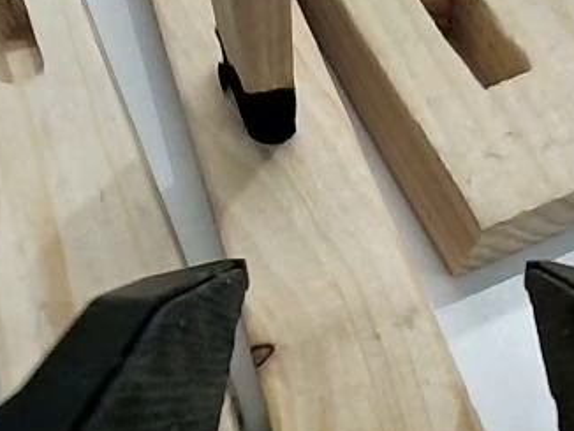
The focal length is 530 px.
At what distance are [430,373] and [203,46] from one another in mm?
97

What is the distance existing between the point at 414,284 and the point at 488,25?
7.4 centimetres

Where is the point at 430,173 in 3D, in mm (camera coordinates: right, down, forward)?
(33, -10, 119)

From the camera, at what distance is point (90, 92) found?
135 mm

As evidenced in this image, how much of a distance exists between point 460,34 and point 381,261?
2.99 inches

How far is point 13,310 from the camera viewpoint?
11.2 cm

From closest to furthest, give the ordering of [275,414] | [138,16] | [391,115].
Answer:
[275,414], [391,115], [138,16]

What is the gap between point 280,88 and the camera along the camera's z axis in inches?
4.44

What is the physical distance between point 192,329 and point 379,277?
4.2cm

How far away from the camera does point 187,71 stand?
138mm

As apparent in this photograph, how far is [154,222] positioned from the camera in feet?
0.384

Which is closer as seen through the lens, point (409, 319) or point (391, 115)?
point (409, 319)

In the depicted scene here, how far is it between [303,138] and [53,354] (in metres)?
0.073

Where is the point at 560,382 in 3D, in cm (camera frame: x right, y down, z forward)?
(4.2, 2.6, 7.6)

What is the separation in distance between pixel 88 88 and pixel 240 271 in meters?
0.067

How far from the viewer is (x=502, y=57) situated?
13.0 cm

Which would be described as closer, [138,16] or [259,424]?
[259,424]

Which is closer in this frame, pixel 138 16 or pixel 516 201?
pixel 516 201

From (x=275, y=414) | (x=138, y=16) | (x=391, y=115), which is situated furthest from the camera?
(x=138, y=16)

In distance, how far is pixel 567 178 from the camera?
0.347ft

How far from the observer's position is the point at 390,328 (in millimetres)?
100

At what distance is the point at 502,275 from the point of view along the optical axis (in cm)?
12.0

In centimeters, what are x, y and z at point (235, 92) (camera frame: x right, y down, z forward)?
(-1.1, -2.7, 12.4)
